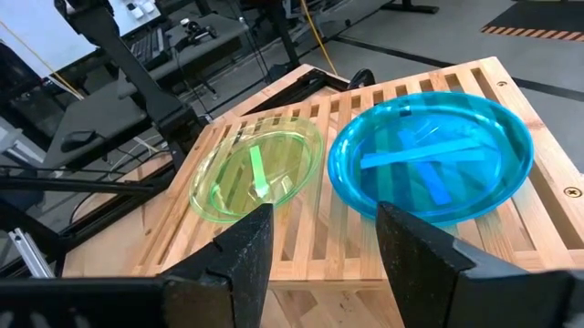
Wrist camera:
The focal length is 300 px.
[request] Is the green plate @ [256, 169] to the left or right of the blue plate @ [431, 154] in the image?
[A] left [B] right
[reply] A
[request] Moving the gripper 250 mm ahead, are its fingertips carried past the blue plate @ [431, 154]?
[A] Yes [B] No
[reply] A
